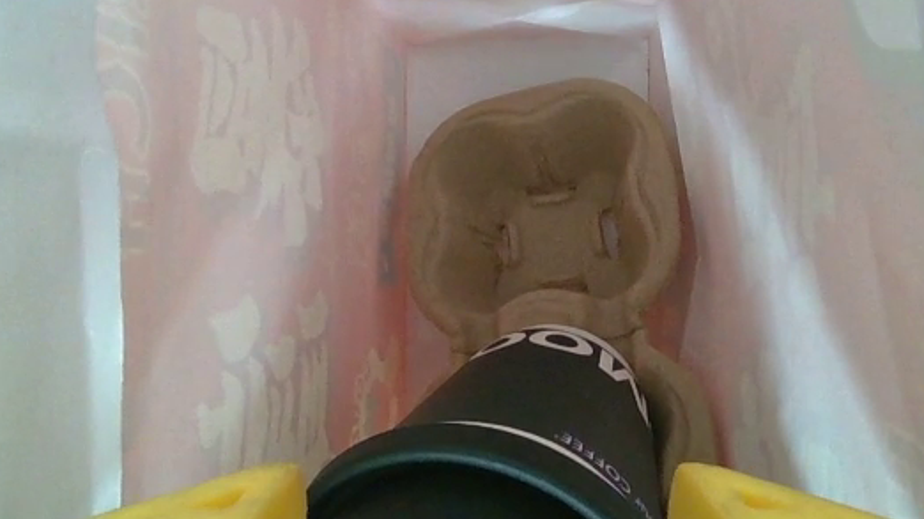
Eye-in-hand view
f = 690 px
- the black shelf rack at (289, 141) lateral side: No black shelf rack in this image
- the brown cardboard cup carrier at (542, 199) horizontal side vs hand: Right
